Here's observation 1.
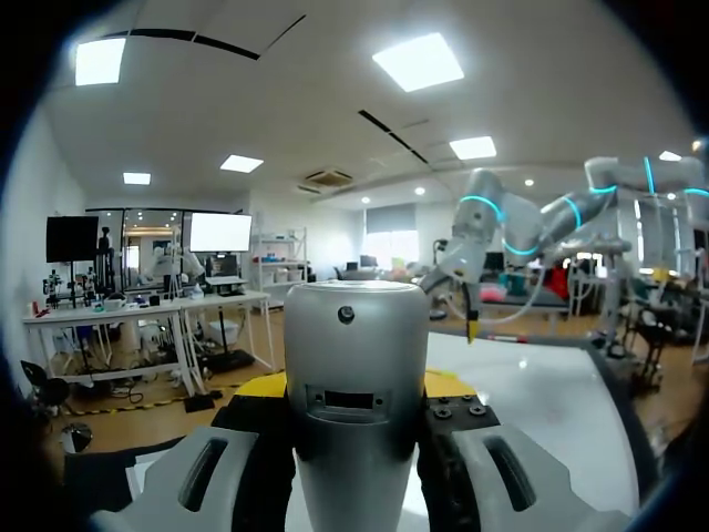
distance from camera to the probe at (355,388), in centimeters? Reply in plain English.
The probe at (355,388) sits about 6.7 centimetres away.
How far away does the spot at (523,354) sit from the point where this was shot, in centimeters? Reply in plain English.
52.1 centimetres or so.
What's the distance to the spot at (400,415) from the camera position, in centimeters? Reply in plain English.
About 6.8 centimetres from the camera.
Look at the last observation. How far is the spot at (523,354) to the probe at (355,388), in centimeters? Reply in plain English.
Close to 67.7 centimetres.
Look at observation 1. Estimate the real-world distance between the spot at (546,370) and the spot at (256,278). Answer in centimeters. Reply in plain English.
~481.5 centimetres
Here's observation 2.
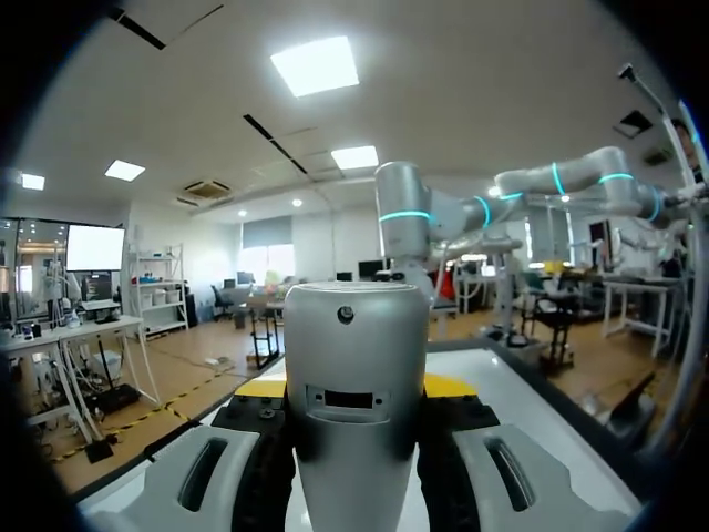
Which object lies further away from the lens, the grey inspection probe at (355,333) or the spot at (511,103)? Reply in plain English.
The spot at (511,103), by depth.
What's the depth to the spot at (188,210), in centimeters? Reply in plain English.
The depth is 408.4 centimetres.
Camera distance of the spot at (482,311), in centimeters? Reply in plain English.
The camera is 441.5 centimetres from the spot at (482,311).
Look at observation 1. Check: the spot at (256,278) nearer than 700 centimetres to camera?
yep
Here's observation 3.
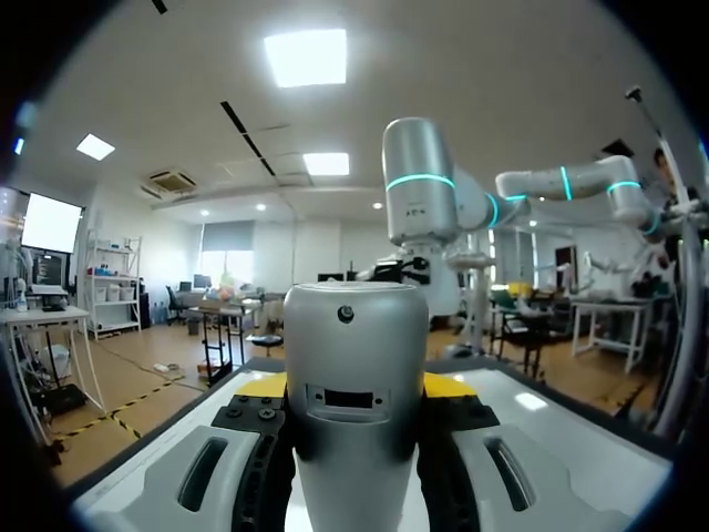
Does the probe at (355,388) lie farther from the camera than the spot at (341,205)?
nope
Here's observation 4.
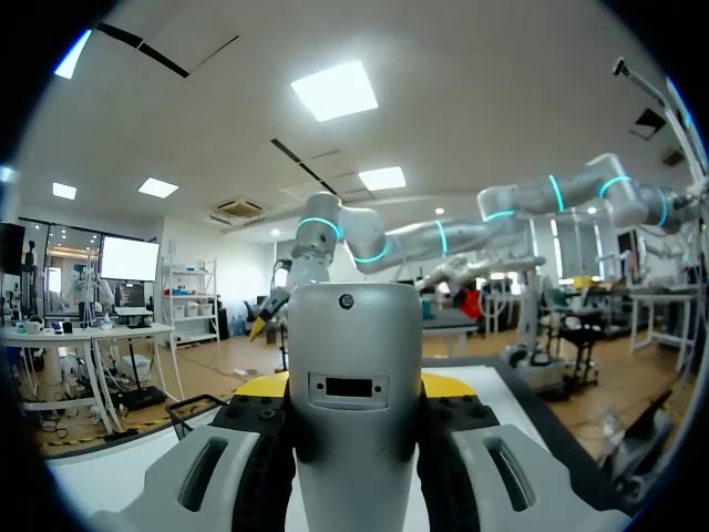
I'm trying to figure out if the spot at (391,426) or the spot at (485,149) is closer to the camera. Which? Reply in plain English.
The spot at (391,426) is nearer.
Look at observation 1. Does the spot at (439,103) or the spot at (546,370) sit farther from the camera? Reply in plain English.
My answer is the spot at (439,103).
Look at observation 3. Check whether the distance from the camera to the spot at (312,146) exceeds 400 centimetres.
nope
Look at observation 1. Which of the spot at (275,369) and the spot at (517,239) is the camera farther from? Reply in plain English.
The more distant is the spot at (275,369).
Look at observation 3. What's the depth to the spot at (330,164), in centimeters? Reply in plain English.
I'd estimate 299.8 centimetres.
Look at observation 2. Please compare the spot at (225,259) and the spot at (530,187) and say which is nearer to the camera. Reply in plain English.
The spot at (530,187) is closer to the camera.
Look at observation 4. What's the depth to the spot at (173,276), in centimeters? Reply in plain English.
Somewhere near 361.0 centimetres.
